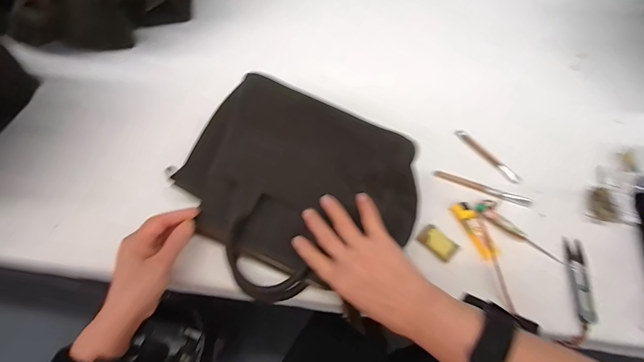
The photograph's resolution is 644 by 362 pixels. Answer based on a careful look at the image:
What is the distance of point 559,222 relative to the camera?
437 mm

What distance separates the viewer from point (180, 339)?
39.20 inches

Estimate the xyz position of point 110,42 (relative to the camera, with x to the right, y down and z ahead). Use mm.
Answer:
(-388, -253, 584)

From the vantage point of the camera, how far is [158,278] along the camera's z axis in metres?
0.35

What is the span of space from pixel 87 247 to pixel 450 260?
54.7 cm

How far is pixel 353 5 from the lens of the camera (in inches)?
30.80

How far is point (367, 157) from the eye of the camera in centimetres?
38.4

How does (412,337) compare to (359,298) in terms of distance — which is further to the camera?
(359,298)

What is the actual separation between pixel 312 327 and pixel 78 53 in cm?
67.5

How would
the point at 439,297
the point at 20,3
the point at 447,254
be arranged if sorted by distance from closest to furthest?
the point at 439,297 → the point at 447,254 → the point at 20,3

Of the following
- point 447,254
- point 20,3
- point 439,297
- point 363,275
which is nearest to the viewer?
point 439,297

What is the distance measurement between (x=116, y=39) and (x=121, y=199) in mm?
292

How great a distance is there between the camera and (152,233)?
37.9cm

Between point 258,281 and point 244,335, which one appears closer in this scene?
point 258,281

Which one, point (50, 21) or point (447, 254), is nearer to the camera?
point (447, 254)

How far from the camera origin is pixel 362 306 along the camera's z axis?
1.014 feet

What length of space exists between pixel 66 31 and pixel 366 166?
0.58 meters

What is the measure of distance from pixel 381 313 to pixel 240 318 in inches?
38.97

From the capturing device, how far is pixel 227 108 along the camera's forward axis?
0.42 m

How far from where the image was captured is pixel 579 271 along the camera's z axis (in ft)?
1.31

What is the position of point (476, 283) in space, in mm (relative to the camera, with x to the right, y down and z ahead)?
(187, 124, 387)

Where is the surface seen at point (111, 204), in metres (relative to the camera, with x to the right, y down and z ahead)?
(-0.360, 0.041, 0.545)

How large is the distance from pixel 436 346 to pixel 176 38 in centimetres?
66.4
